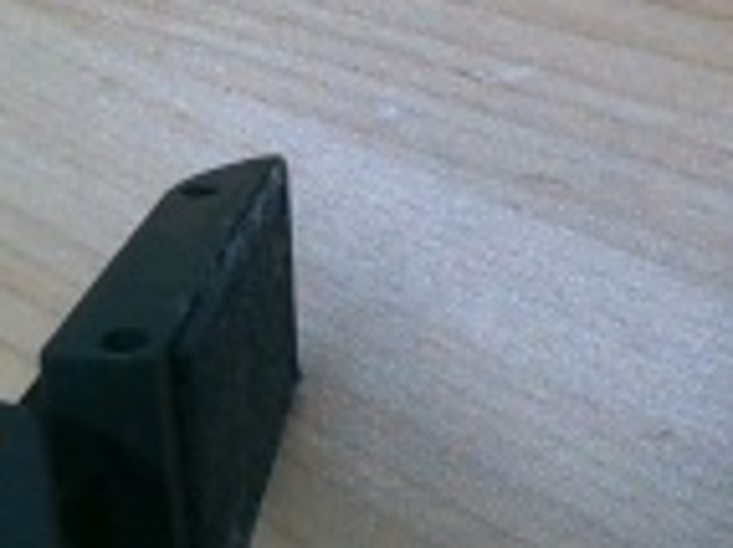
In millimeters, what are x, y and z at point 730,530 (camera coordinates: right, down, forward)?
(33, 23, 98)

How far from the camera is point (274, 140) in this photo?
12.2 cm

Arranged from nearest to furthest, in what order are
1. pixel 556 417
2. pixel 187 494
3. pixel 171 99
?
pixel 187 494
pixel 556 417
pixel 171 99

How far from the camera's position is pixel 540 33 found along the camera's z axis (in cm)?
12.4

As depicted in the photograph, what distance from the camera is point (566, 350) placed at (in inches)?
4.23

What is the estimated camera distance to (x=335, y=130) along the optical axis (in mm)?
121

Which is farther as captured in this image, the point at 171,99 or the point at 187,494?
the point at 171,99

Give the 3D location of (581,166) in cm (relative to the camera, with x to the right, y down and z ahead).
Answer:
(2.3, -1.1, 11.6)

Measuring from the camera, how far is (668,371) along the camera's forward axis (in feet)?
0.346

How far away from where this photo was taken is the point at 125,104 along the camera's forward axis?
0.125 m

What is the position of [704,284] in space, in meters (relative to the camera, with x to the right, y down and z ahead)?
(0.034, 0.001, 0.109)

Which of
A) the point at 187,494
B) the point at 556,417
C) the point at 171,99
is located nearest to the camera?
the point at 187,494

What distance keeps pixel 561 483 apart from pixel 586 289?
2.0 centimetres

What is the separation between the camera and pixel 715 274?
0.109m

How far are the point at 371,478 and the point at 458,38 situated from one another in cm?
5.1

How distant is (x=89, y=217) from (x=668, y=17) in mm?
68

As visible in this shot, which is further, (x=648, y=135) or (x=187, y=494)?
(x=648, y=135)

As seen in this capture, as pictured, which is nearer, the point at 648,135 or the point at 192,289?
the point at 192,289

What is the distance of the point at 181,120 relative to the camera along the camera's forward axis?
0.406 ft

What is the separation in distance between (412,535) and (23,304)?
4.6cm

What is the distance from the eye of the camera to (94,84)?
0.127 meters

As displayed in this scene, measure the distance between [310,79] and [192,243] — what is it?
5.0cm

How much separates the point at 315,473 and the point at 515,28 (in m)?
0.055
